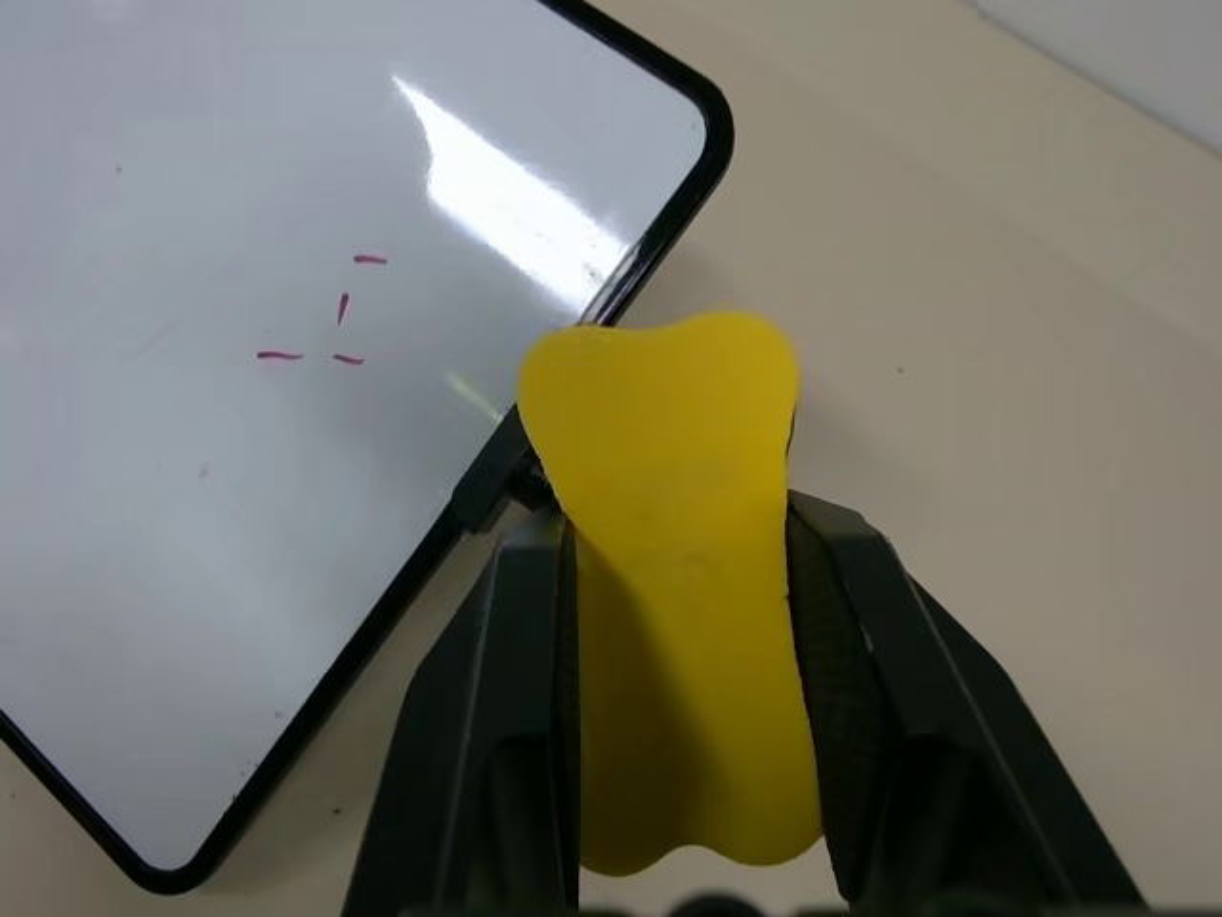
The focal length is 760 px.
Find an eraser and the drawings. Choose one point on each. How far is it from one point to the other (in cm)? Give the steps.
Eraser: at (673, 556), depth ~ 8.9 cm
Drawings: at (344, 304), depth ~ 15.9 cm
Difference in the image plane ~ 7.7 cm
Depth difference = 15.9 - 8.9 = 7.0 cm
Total distance = sqrt(difference in the image plane**2 + depth difference**2) = sqrt(7.7**2 + 7.0**2) = 10.4 cm
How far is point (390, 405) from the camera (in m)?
0.156
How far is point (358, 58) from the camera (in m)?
0.160
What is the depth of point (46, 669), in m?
0.166
